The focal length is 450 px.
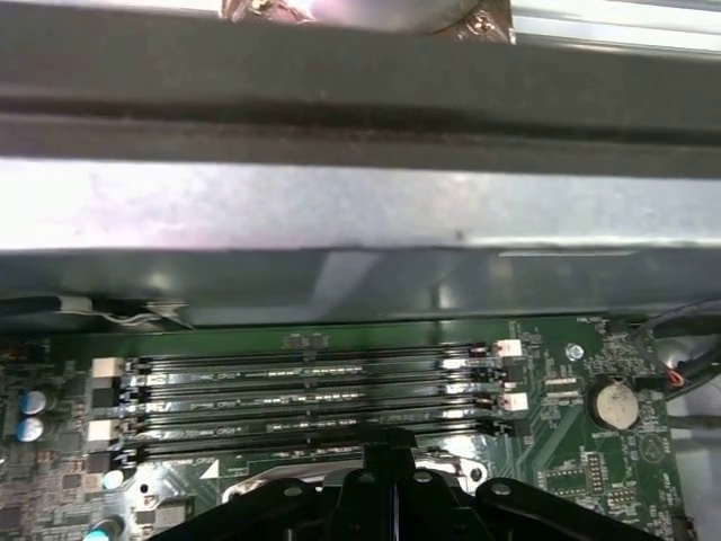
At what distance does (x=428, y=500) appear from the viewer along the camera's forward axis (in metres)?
0.10

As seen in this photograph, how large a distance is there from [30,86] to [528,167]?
3.9 cm

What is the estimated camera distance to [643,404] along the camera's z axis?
20.2 cm

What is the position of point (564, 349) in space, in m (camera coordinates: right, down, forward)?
(0.093, 0.033, 0.200)

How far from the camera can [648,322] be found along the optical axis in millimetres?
205

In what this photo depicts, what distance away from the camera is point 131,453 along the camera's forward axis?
0.503 feet

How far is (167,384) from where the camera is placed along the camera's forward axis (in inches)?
6.58

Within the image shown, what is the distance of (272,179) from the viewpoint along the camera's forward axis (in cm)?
3.5

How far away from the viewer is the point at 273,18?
221mm

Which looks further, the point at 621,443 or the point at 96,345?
the point at 621,443

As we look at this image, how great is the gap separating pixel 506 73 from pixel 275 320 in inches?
5.93

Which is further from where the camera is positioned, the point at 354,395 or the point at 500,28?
the point at 500,28

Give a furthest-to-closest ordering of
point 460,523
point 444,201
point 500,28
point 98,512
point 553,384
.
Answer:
point 500,28, point 553,384, point 98,512, point 460,523, point 444,201

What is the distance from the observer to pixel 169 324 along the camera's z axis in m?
0.17

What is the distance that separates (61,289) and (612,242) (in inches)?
5.01

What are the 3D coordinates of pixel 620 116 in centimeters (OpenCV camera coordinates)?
(2.4, -1.5, 4.0)

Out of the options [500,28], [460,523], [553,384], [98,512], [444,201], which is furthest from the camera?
[500,28]

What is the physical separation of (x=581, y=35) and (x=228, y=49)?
29.9cm

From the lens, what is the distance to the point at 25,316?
0.420ft

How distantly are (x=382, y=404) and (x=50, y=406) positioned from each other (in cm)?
12.3

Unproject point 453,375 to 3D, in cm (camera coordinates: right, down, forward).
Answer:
(3.9, 4.1, 18.6)

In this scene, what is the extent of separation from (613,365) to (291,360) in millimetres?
146

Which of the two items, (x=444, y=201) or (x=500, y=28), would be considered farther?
(x=500, y=28)
